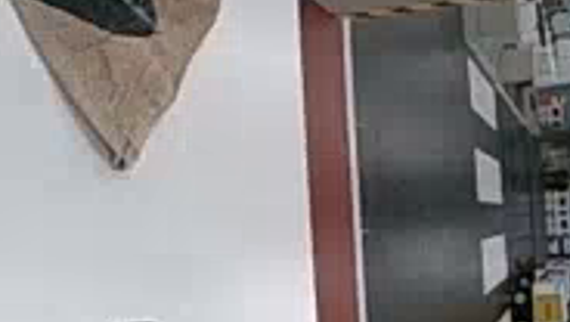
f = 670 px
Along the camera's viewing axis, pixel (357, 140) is 328 cm out.
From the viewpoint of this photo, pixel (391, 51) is 405 cm away.
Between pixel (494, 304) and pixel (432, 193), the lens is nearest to pixel (432, 193).
